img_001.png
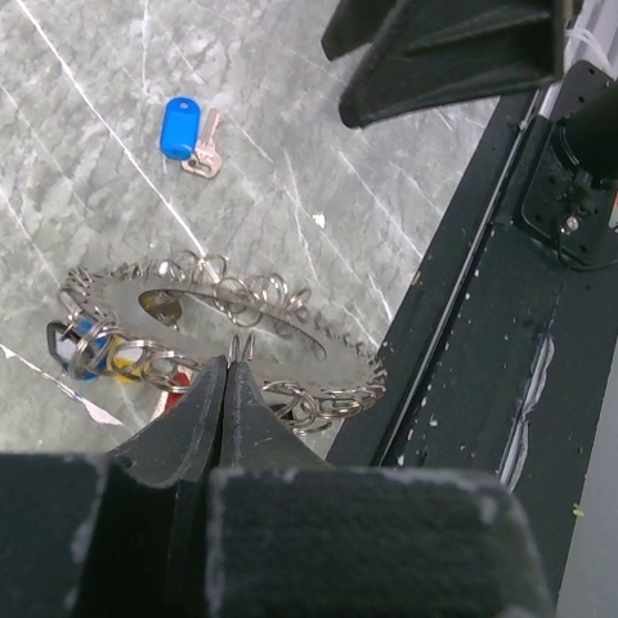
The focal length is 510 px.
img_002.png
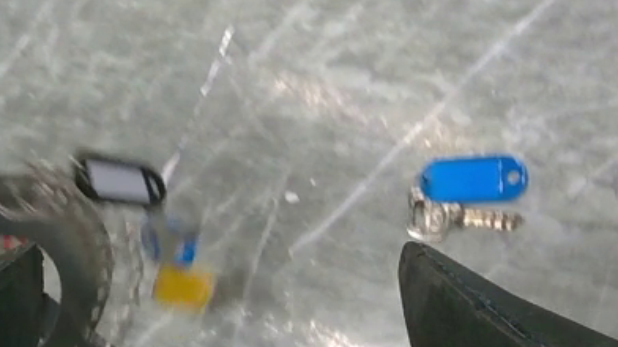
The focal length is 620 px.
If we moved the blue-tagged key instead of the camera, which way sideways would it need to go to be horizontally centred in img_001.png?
right
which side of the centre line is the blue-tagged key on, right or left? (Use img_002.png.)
right
